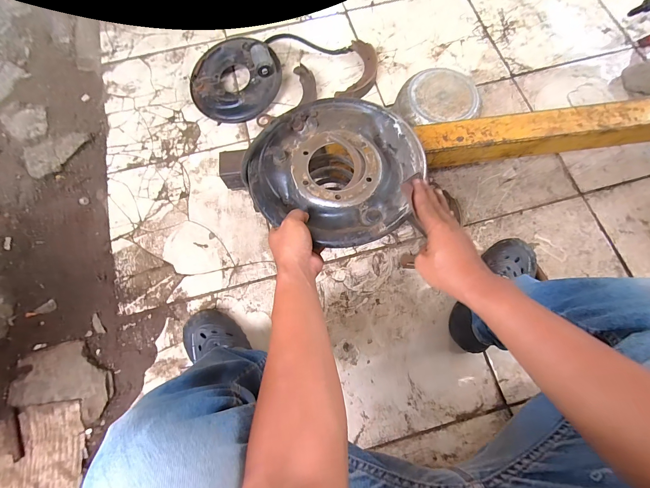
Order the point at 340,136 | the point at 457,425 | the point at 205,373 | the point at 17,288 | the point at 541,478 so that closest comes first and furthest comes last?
the point at 541,478
the point at 205,373
the point at 340,136
the point at 457,425
the point at 17,288

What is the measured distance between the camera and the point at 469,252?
33.6 centimetres

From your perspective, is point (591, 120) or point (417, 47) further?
point (417, 47)

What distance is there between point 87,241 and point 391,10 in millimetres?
1121

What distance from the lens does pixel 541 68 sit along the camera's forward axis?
34.94 inches

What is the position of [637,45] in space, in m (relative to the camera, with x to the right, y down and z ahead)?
(0.935, -0.594, 0.898)

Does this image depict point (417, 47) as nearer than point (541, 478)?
No

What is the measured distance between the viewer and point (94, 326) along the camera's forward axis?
2.317 ft

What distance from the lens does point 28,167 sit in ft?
2.613

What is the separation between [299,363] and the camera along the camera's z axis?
11.42 inches

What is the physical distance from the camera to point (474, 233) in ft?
2.506

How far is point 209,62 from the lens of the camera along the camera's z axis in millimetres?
862

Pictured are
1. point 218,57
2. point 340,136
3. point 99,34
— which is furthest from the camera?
point 99,34

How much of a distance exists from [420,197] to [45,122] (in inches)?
41.27

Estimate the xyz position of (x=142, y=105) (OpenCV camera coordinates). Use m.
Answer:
(-0.532, -0.403, 0.876)

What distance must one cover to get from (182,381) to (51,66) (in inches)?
44.41

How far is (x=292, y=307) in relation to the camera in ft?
1.094

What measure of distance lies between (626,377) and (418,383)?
467mm

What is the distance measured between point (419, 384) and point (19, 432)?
33.25 inches

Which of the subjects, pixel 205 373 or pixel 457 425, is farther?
pixel 457 425

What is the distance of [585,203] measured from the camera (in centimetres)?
77.4

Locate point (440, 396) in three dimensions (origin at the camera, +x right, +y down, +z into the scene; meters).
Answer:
(0.247, 0.326, 0.642)

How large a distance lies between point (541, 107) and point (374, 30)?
54.7 cm
